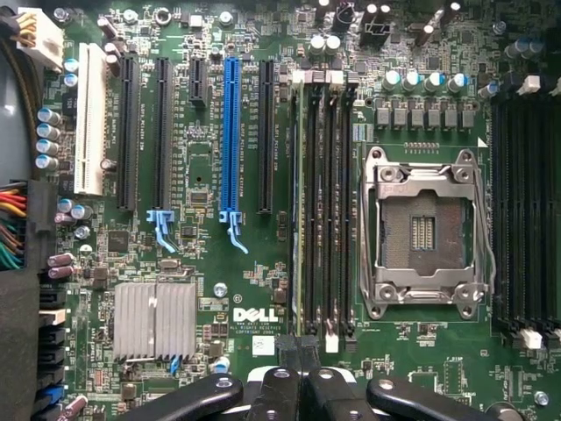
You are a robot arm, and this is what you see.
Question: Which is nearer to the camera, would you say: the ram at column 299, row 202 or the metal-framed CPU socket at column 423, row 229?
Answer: The ram.

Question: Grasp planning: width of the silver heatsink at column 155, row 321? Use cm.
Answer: Roughly 4.6 centimetres.

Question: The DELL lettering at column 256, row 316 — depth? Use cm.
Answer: Roughly 20.9 centimetres.

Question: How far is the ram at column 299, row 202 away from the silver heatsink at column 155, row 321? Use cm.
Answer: Roughly 10.8 centimetres.

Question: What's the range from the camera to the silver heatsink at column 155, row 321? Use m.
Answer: Roughly 0.199 metres.

